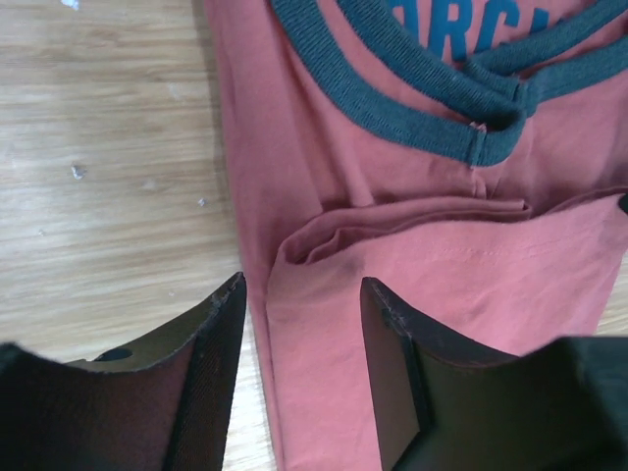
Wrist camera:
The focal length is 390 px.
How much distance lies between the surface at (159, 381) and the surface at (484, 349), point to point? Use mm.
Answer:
~62 mm
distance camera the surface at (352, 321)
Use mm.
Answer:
~181 mm
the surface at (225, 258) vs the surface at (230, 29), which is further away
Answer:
the surface at (225, 258)
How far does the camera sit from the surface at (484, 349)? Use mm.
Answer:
~79 mm
